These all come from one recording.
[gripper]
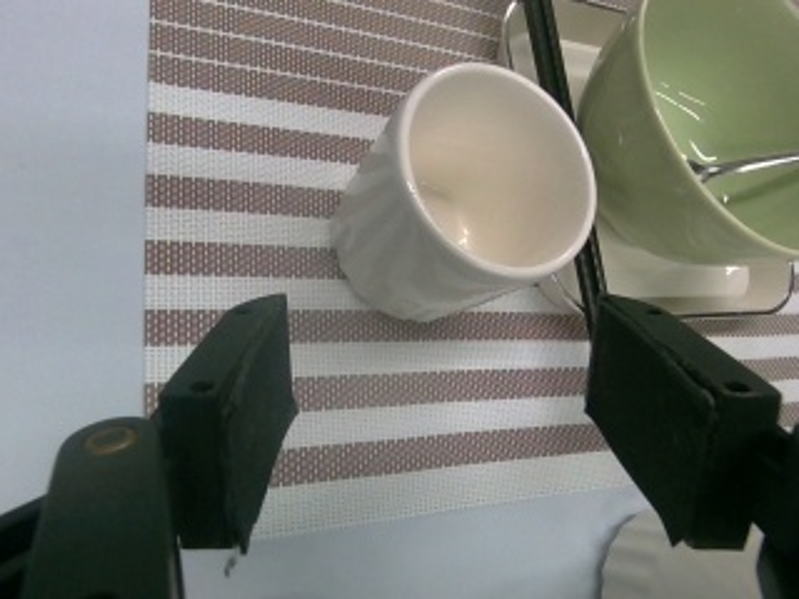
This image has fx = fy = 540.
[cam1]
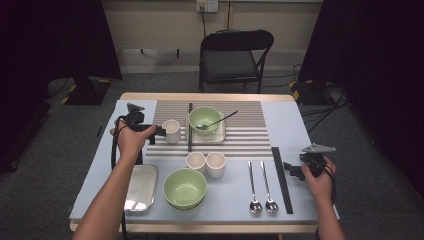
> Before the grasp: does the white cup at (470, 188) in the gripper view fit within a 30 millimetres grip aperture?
No
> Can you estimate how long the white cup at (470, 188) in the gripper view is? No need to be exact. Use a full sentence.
The real-world length of the white cup at (470, 188) in the gripper view comes to approximately 84 millimetres.
